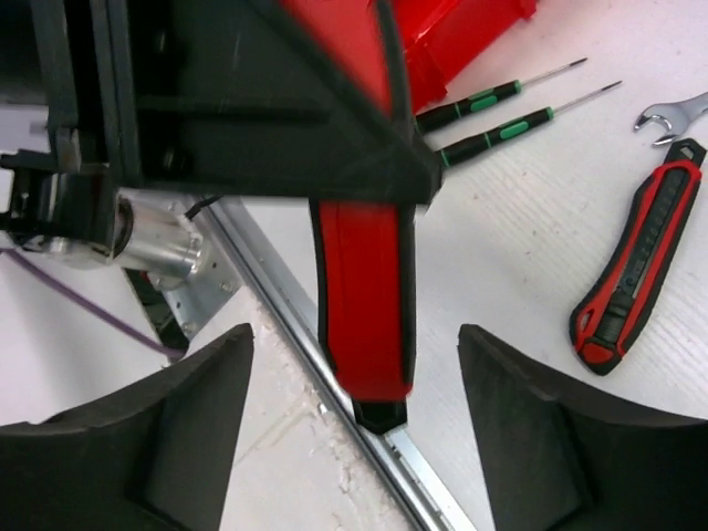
Say whether the screwdriver seen at (440, 116) is less than 10 centimetres from the pincer tips. Return a boolean. false
Looking at the image, is the red-black utility knife seen at (608, 321) situated on the gripper's left or right? Tell me briefly. Right, I think.
How much more must the gripper move forward for its fingers to be level with the wrench seen at (677, 115)? Tell me briefly. Approximately 18.6 centimetres.
Is the wrench seen at (677, 115) further left than the gripper is? Return a boolean. false
What's the along-axis gap between the gripper tips and the red-black utility knife seen at (608, 321)? Tell me briefly. Around 7.4 centimetres to go.
